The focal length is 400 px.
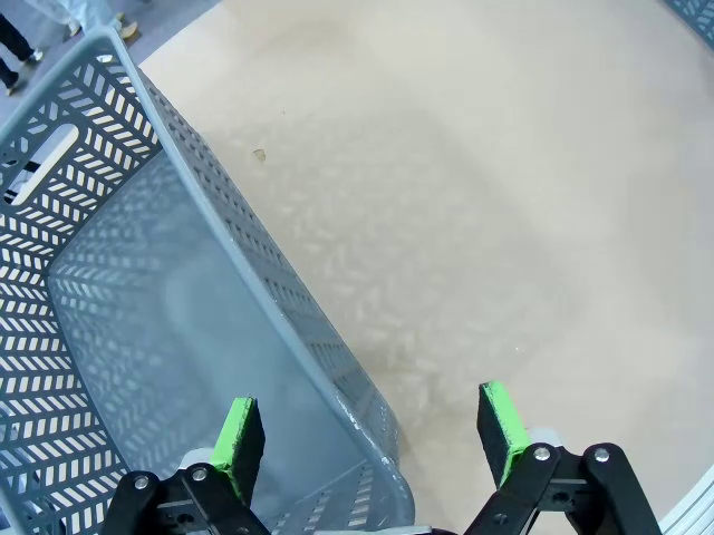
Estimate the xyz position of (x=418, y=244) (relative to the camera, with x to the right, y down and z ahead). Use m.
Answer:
(0.041, -0.015, 0.255)

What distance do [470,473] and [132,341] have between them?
0.846 ft

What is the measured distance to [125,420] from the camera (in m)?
0.263

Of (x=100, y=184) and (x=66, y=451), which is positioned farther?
(x=100, y=184)

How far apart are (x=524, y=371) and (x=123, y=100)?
323 millimetres

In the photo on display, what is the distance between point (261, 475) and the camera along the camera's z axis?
242mm

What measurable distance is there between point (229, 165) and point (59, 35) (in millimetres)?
2681

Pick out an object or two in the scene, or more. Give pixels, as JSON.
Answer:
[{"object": "grey lattice basket", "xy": [223, 211]}]

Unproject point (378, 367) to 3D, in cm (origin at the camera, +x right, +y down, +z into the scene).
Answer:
(1.5, 6.1, 24.6)

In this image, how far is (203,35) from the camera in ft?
1.046

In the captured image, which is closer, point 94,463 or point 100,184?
point 94,463

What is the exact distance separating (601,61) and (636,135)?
0.070 m

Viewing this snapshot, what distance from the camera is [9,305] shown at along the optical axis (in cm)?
23.8

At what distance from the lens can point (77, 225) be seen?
0.955ft

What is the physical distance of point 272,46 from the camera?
302mm

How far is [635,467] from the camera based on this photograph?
0.205 metres

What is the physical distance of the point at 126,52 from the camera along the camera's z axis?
0.540 feet
